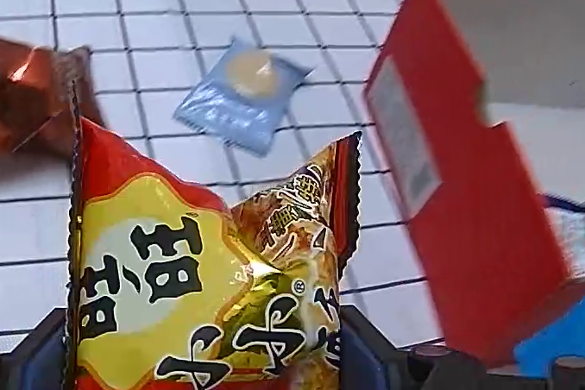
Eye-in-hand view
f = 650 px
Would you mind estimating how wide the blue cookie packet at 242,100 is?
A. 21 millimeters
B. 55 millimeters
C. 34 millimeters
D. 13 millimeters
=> B
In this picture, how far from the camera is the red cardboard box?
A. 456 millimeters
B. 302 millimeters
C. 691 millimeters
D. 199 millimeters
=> A
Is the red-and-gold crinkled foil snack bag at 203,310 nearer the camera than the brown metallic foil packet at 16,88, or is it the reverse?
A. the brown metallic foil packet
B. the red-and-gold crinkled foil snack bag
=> B
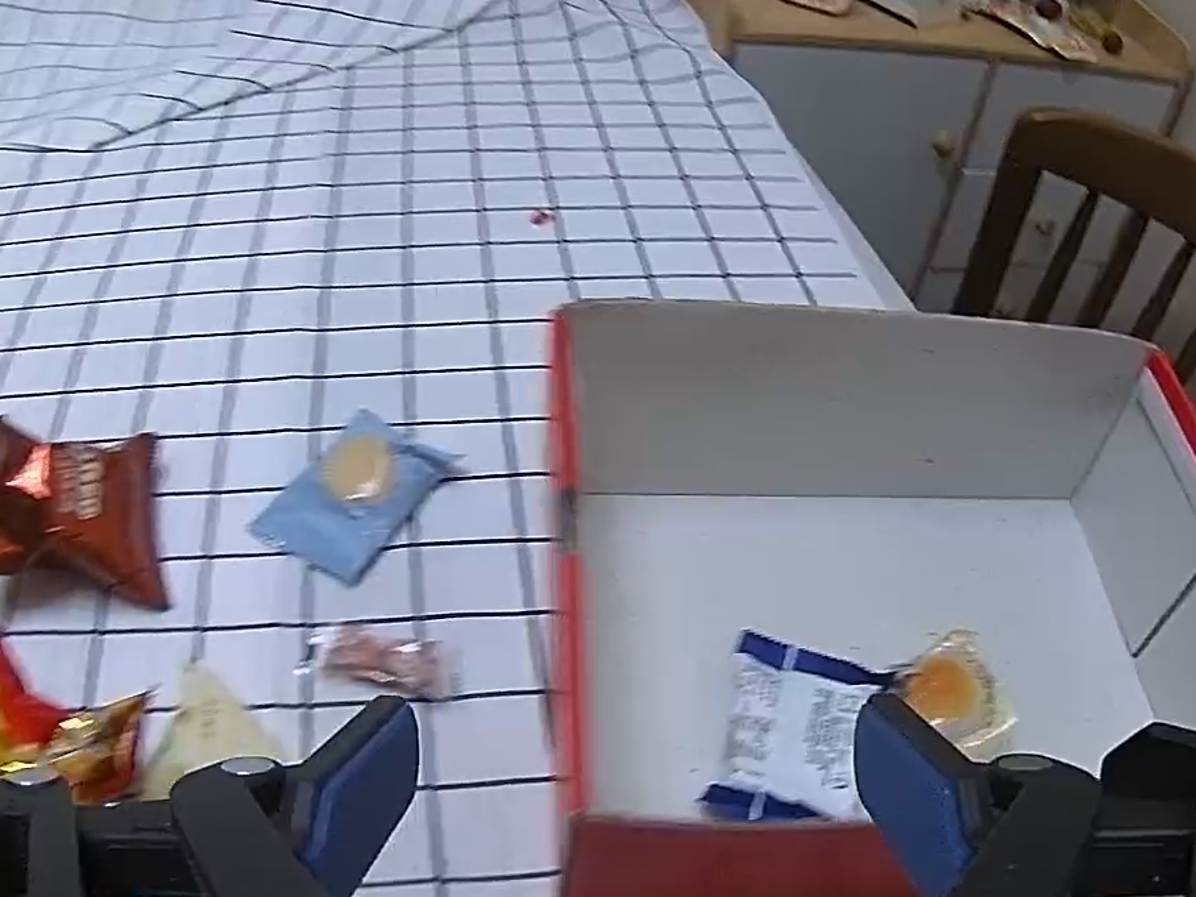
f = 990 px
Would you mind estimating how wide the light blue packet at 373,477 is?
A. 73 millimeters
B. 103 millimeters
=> A
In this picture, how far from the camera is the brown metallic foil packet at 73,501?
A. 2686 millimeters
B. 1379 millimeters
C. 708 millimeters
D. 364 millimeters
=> D
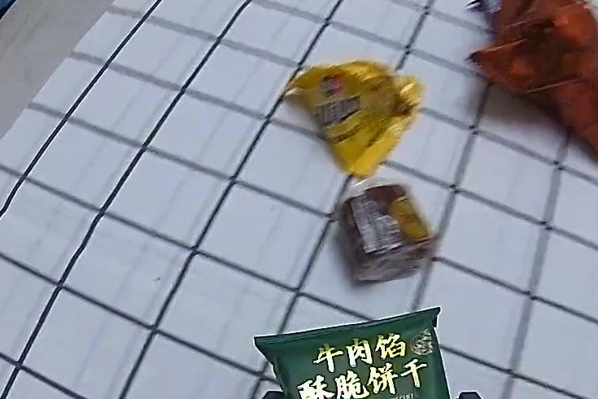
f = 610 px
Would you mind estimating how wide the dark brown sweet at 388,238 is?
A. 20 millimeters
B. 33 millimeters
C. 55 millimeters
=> B
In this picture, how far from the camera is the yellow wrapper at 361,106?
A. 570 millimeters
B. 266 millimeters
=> B
